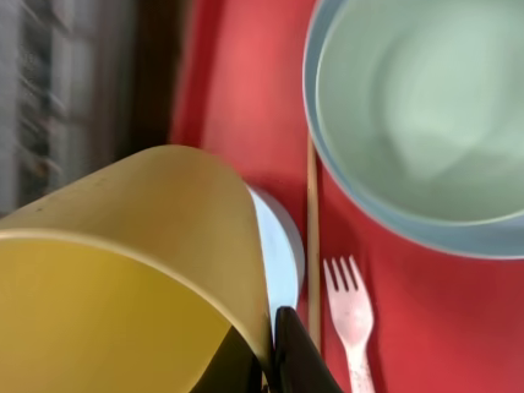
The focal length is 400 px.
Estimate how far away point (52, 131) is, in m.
0.24
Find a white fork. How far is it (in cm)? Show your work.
Position in the image: (350, 312)
Edge pixels: (337, 332), (373, 325)
Apparent size = sqrt((373 - 337)^2 + (332 - 325)^2) = 37 px
Actual size: about 2.2 cm
Distance = focal length * actual size / apparent size = 400 * 2.2 / 37 = 23.8 cm
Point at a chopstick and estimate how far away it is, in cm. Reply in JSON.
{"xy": [312, 197], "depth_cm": 24.4}
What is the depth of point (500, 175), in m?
0.20
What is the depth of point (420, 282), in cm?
22.7
